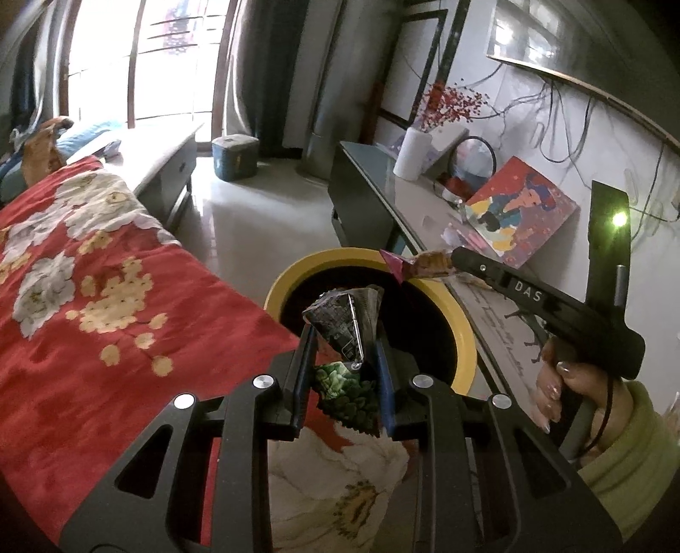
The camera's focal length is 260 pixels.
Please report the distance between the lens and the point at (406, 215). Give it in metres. About 0.702 m
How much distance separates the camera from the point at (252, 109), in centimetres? About 145.5 cm
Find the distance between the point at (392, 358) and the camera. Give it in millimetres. About 90 mm
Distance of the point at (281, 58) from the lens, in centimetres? About 128.4 cm
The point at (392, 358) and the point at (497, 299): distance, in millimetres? About 552 mm
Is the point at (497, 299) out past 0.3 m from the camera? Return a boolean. True
